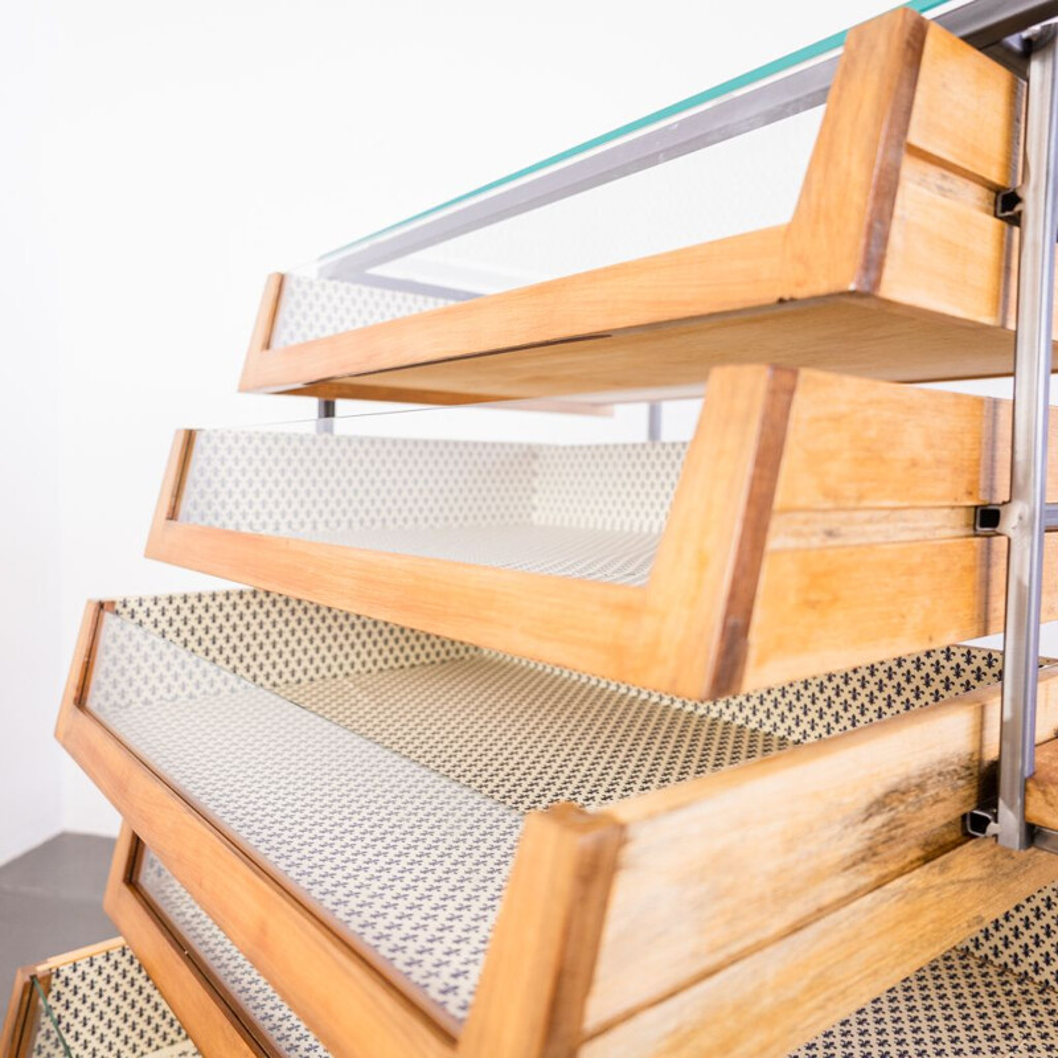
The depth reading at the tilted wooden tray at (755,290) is 0.9 m.
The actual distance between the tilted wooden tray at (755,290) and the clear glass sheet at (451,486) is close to 0.8 m.
